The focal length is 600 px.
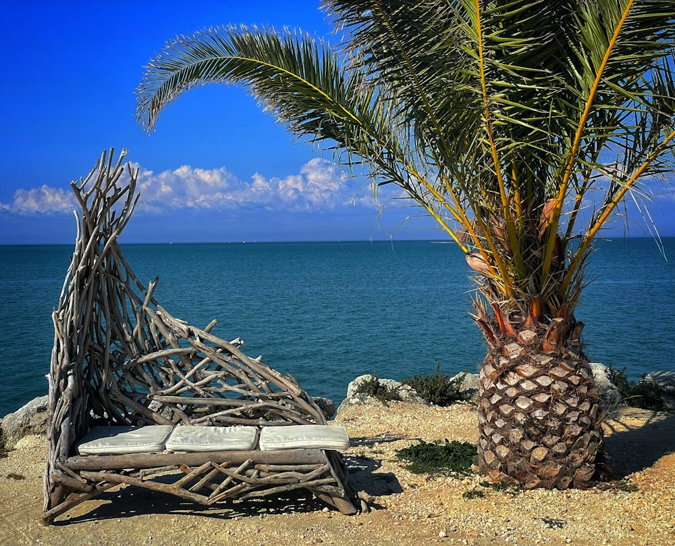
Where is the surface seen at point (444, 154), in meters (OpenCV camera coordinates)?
(0.82, -0.91, 4.66)

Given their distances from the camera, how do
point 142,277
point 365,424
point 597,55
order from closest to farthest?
point 597,55
point 365,424
point 142,277

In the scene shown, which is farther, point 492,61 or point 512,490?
point 512,490

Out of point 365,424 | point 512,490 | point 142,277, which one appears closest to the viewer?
point 512,490

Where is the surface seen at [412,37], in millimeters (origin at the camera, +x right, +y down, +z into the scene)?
(543, -1698, 4367)

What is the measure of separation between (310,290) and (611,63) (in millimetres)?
32162

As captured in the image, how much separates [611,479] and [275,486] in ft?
9.07

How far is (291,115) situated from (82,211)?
7.22ft

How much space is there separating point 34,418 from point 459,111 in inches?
230

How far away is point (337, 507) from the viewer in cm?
445

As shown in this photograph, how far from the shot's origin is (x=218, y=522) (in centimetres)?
434

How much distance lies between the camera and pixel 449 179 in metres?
4.93

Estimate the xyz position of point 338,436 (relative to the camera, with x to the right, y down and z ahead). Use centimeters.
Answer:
(1, 120, 443)

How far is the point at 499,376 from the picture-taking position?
4.84 meters

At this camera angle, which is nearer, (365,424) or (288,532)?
(288,532)

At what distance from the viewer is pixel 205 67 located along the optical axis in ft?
17.3

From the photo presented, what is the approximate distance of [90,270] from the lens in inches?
193

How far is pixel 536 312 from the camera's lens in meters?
4.75

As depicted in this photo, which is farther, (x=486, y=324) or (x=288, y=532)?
(x=486, y=324)

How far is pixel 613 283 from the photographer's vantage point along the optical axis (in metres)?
37.4

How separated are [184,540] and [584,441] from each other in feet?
10.1

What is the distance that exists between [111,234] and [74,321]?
2.73 feet

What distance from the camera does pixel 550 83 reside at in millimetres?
4336
